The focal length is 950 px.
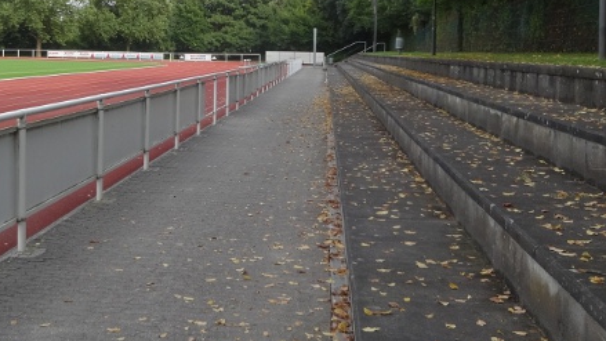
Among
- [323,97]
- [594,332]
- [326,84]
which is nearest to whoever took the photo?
[594,332]

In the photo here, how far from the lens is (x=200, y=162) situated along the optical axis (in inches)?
631

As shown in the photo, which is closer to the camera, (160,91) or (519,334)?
(519,334)

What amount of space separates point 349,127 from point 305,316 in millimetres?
13672

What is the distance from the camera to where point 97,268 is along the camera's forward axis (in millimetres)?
8035

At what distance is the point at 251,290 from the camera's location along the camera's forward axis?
7.47 m

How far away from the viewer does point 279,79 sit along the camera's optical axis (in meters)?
54.9

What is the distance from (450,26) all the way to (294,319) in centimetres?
5689

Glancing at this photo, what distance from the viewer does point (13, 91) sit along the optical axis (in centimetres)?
3428

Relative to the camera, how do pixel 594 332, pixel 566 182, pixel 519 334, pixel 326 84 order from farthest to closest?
pixel 326 84 > pixel 566 182 > pixel 519 334 > pixel 594 332

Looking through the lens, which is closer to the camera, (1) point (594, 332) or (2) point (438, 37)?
(1) point (594, 332)

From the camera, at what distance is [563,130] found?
9851mm

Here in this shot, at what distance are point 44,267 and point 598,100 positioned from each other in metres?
8.20

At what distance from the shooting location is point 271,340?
618cm

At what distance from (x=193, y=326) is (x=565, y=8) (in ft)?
98.9

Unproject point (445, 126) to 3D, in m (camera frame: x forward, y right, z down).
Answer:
(15.46, 2.23, -0.69)

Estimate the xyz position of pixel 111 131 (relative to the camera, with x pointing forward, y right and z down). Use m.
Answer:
(12.31, -2.50, -0.51)

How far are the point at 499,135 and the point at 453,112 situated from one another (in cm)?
482

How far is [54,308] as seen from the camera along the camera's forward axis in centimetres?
669

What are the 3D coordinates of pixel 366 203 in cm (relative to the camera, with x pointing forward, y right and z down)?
(1044, 68, 36)

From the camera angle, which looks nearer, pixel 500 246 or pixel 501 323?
pixel 501 323

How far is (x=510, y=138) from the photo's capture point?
12769 millimetres

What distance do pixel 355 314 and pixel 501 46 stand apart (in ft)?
128
